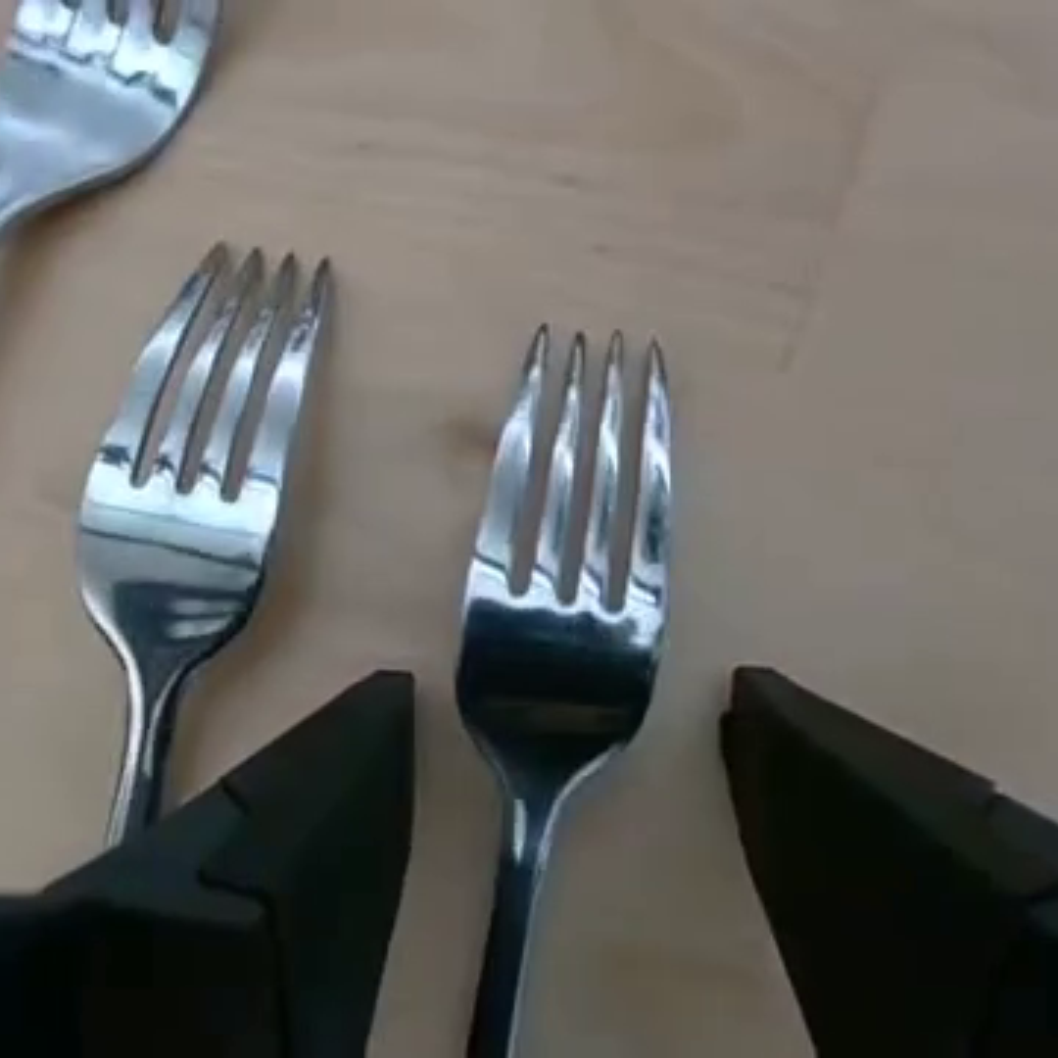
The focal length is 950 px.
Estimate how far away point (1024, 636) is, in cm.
10.3
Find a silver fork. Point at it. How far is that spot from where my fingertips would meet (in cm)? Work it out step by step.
Where the fingertips would meet: at (576, 695), depth ~ 10.9 cm
Silver fork: at (562, 621), depth ~ 9.8 cm
Forward = object depth - fingertip depth = 9.8 - 10.9 = -1.1 cm
Right of the fingertips ~ -0.2 cm
Down from the fingertips ~ -0.9 cm
Straight-line distance = sqrt(forward**2 + right**2 + down**2) = sqrt((-1.1)**2 + (-0.2)**2 + (-0.9)**2) = 1.4 cm
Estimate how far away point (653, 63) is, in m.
0.114
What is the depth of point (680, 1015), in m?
0.097
